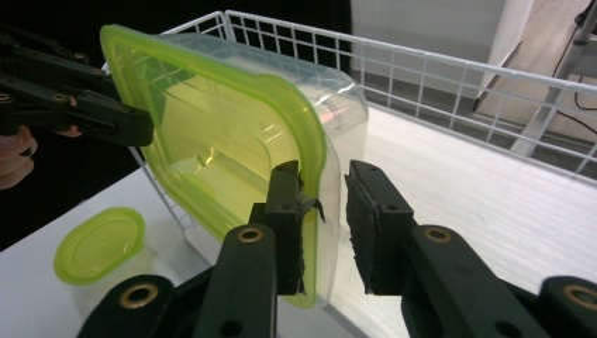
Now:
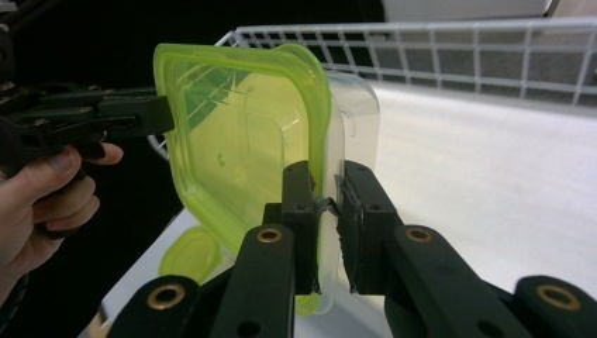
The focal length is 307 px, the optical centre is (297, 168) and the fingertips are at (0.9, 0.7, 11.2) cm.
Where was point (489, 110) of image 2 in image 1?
[458, 144]
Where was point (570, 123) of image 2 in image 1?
[526, 169]
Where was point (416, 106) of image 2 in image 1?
[392, 127]
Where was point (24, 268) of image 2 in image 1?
out of view
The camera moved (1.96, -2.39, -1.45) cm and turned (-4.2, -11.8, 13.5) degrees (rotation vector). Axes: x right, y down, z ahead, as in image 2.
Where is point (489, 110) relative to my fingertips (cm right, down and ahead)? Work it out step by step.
In image 1: (458, 144)
Lens distortion: small
Corrected for the turn = (458, 144) rotated by (4.2, 11.8, -13.5) degrees = (537, 65)
Disparity in x = 537 - 489 = 48 px
Pixels from centre = 537 - 297 = 240 px
Depth = (focal length * move right - pixels from centre * move ahead) / disparity = (307 * 1.96 - 240 * (-1.45)) / 48 = (601.72 - (-348)) / 48 = 949.72 / 48 = 19.8 cm
Right of the camera = (x - centre x) * depth / focal length = (489 - 297) * 19.8 / 307 = 12.4 cm
Down from the camera = (y - centre y) * depth / focal length = (110 - 168) * 19.8 / 307 = -3.7 cm
From the fingertips = (right, down, depth) - fingertips = (12.4, -3.7, 19.8) - (0.9, 0.7, 11.2) = (11.5, -4.4, 8.6) cm
Between the fingers? no
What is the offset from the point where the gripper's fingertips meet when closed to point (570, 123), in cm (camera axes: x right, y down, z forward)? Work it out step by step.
In image 1: (526, 169)
Lens distortion: small
Corrected for the turn = (526, 169) rotated by (4.2, 11.8, -13.5) degrees = (636, 71)
Disparity in x = 636 - 570 = 66 px
Pixels from centre = 636 - 297 = 339 px
Depth = (focal length * move right - pixels from centre * move ahead) / disparity = (307 * 1.96 - 339 * (-1.45)) / 66 = (601.72 - (-491.55)) / 66 = 1093.27 / 66 = 16.6 cm
Right of the camera ≈ 14.9 cm
Down from the camera ≈ -2.5 cm
From the fingertips = (right, down, depth) - fingertips = (14.9, -2.5, 16.6) - (0.9, 0.7, 11.2) = (14.0, -3.2, 5.4) cm
Between the fingers? no
